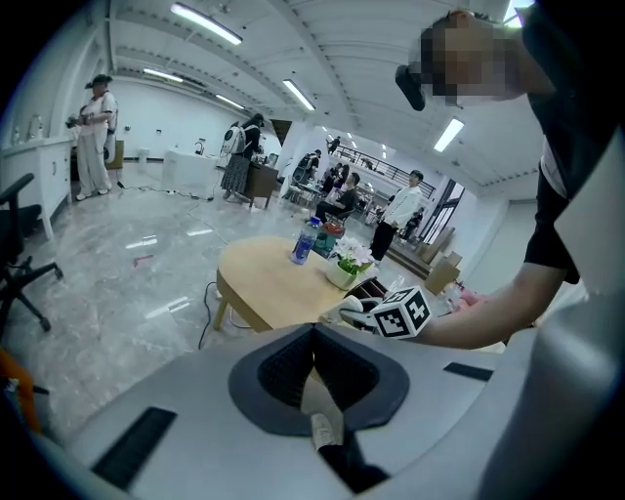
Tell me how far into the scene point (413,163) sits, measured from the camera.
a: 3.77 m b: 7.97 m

a: 3.77 m

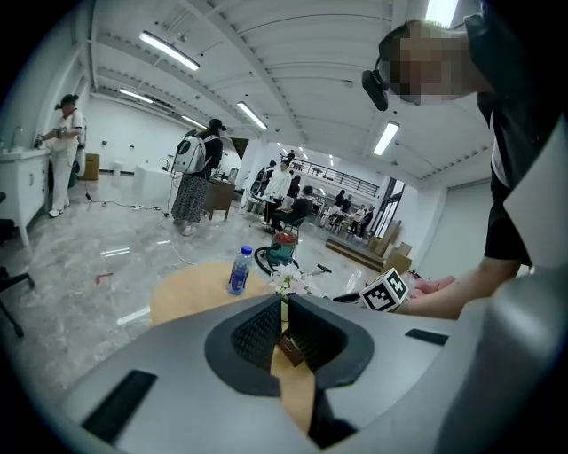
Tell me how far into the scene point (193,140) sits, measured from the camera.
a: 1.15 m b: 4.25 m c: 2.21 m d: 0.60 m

a: 1.15 m

